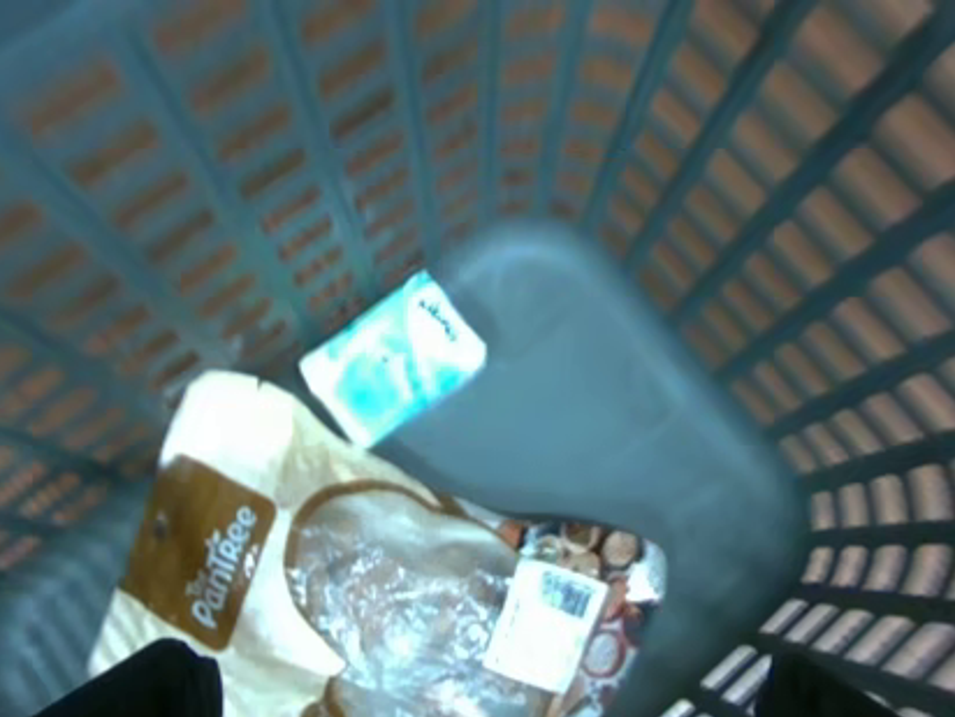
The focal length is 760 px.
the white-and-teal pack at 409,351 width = 5.2 cm
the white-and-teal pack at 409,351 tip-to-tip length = 7.3 cm
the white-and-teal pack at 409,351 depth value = 34.7 cm
